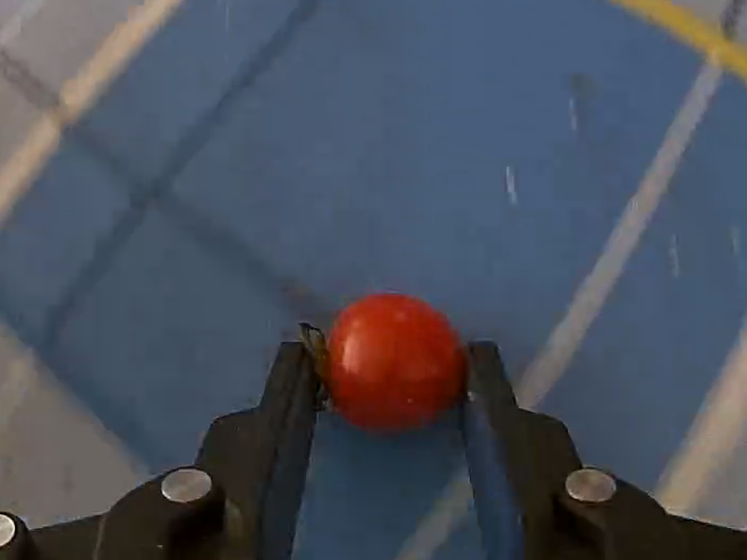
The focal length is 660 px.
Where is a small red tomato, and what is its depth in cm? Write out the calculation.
Position in the image: (397, 361)
Edges: (353, 426), (435, 308)
Size in the image = √((435 - 353)² + (426 - 308)²) = 144 px
Real size ≈ 2.6 cm
Depth = focal length · real size / size in the image = 660 · 2.6 / 144 = 11.9 cm
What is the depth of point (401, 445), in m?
0.12
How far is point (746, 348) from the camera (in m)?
0.12
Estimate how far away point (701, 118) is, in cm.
14.3
